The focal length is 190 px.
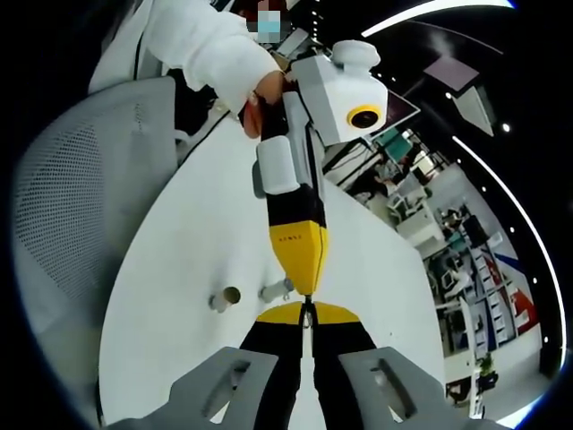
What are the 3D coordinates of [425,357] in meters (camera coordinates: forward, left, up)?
(0.448, -0.484, -0.521)

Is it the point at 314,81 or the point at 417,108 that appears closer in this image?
the point at 314,81

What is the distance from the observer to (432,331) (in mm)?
586

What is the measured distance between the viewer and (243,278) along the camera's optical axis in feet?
0.870

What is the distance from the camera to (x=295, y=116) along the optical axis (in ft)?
0.353

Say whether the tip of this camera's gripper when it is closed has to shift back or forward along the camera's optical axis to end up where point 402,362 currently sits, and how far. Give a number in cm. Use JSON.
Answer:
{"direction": "back", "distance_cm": 8.0}

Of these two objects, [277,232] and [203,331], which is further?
[203,331]

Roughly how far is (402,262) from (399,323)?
311 millimetres

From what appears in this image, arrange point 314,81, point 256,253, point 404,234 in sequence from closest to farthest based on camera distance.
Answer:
point 314,81, point 256,253, point 404,234

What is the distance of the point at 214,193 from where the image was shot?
0.315 m

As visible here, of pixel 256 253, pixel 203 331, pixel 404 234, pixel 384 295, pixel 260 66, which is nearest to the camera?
pixel 260 66

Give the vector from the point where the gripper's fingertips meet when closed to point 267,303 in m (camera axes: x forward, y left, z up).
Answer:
(0.140, 0.049, -0.064)

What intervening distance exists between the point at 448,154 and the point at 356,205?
236.55 inches

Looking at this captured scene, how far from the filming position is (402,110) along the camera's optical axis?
54.8 cm

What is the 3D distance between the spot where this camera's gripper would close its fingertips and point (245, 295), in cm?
15.6

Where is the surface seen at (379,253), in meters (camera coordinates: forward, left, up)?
(0.593, -0.275, -0.112)

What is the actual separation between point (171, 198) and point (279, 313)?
0.261m

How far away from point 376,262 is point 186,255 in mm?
519

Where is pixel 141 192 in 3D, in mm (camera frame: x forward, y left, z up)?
(213, 233, 41)

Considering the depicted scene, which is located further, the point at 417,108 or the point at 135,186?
the point at 417,108

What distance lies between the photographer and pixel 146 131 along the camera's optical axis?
181 millimetres

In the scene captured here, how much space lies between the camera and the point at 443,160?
4.365 meters

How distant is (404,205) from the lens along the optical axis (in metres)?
3.072

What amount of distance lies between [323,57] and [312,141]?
73mm

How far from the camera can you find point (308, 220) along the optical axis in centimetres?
10.7

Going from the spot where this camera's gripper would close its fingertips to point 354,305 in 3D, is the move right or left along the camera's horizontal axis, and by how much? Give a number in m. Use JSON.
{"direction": "right", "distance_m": 0.124}

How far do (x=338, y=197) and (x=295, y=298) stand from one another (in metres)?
0.404
